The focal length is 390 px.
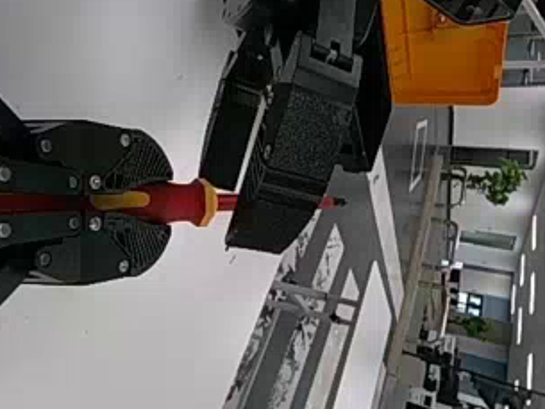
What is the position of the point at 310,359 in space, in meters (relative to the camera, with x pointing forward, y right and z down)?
(3.002, 0.294, 1.206)

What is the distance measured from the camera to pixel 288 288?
64.11 inches

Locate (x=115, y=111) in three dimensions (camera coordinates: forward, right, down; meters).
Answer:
(0.372, -0.148, -0.088)

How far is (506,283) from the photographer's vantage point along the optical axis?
912.0 cm

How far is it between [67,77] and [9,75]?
0.044 metres

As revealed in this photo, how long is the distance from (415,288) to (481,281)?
3.853 m

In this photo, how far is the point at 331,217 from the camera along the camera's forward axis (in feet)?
10.214

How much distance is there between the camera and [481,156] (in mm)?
8718

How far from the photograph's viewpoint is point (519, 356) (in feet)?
28.910

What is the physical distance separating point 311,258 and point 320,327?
2.266ft

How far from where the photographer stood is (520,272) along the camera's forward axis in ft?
29.447

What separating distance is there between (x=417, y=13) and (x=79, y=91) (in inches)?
20.28

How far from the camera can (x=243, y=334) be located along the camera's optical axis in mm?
620

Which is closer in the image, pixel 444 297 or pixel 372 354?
pixel 372 354

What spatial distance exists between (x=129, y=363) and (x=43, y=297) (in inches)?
5.31

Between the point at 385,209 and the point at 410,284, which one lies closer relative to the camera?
the point at 385,209

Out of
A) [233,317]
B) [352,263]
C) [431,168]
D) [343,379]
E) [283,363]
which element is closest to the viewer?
[233,317]

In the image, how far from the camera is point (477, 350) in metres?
9.715

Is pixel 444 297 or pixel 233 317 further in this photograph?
pixel 444 297

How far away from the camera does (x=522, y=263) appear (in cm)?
891.5

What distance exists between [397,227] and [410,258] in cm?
143.3

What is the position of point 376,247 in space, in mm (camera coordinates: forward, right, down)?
(4527, 1226, 507)

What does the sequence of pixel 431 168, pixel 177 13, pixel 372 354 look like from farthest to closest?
pixel 431 168, pixel 372 354, pixel 177 13
